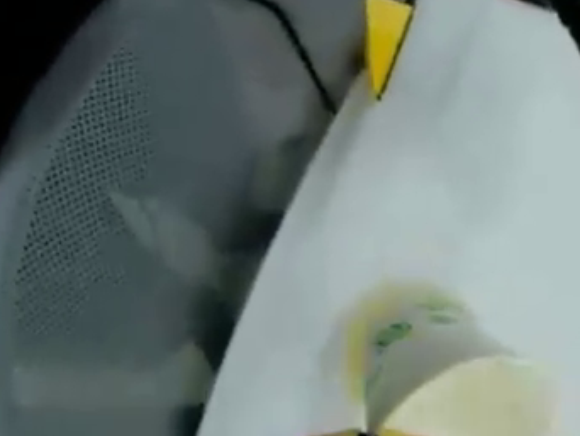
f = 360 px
From the viewpoint of this photo, the spot at pixel [426, 34] is 307 millimeters away.
From the spot at pixel [418, 56] to the spot at pixel [195, 404] it is 353 millimeters.
Between the spot at pixel [128, 435] and the spot at pixel [195, 404], the more distant from the lens is the spot at pixel [195, 404].
From the spot at pixel [426, 34] to the spot at pixel [195, 402] it is 388 millimeters.
The spot at pixel [195, 402] sits 246 millimeters from the camera.
